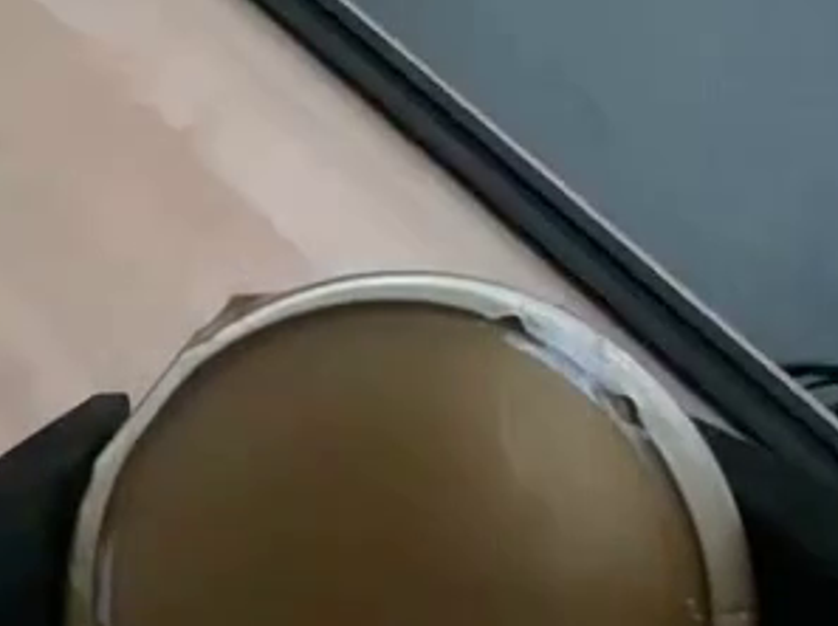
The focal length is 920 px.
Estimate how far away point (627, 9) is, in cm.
128.2
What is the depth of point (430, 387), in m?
0.07
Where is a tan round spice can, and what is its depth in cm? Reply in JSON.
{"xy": [413, 531], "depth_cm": 7.2}
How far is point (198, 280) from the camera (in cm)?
36.5
